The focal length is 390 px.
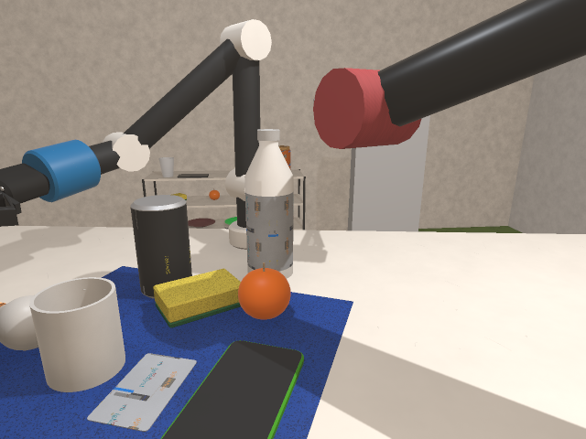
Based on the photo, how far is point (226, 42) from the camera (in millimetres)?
576

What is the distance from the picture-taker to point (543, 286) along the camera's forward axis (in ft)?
1.735

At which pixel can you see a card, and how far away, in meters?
(143, 392), 0.332 meters

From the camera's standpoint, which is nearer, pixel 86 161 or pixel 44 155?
pixel 44 155

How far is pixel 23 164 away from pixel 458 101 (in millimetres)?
504

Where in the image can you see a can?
[161, 240]

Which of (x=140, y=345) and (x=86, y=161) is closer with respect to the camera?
(x=140, y=345)

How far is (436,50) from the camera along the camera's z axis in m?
0.320

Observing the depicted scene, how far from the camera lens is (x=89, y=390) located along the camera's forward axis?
1.099ft

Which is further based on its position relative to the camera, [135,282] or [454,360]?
[135,282]

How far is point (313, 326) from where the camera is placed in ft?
1.421

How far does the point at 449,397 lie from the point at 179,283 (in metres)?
0.316

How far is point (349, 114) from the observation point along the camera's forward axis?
34.5 centimetres

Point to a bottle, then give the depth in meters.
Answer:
(269, 207), 0.508 meters

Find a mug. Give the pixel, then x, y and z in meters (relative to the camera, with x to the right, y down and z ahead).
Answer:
(79, 334), at (-0.177, 0.095, 0.321)

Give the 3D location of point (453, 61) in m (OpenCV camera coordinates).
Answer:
(0.129, -0.127, 0.310)

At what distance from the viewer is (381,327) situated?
0.431 meters

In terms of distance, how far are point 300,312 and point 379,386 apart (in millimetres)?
141

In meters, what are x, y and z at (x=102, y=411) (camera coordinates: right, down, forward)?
(-0.154, 0.155, 0.312)

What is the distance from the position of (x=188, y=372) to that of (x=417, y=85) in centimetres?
32.6

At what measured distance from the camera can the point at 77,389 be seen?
33.4cm
